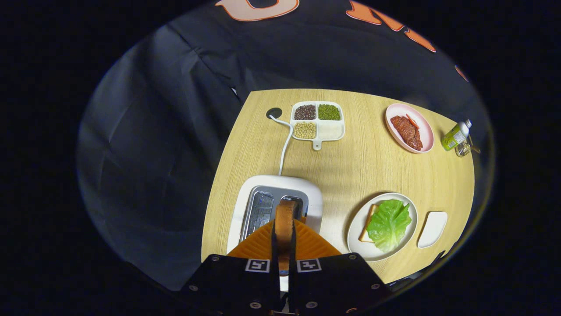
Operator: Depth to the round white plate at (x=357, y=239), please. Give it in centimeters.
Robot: 26.5
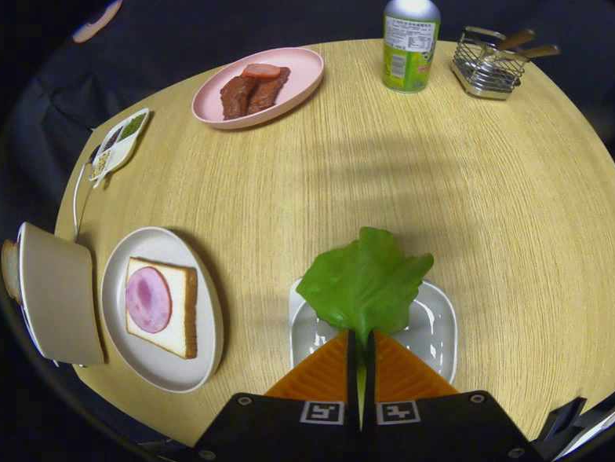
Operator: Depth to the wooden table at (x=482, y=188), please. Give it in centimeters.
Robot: 21.6
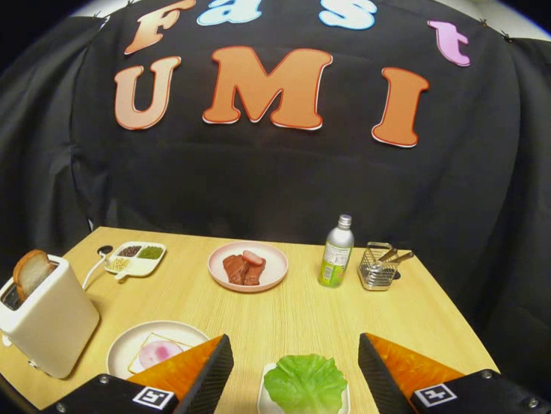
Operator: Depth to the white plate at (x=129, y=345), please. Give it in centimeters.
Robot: 32.0
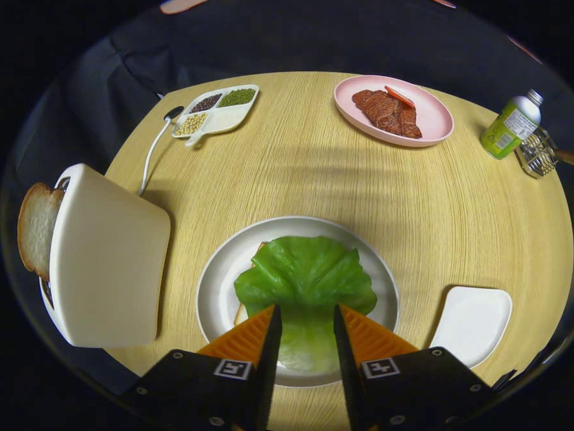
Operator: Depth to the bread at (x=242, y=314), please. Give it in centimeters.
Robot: 19.8
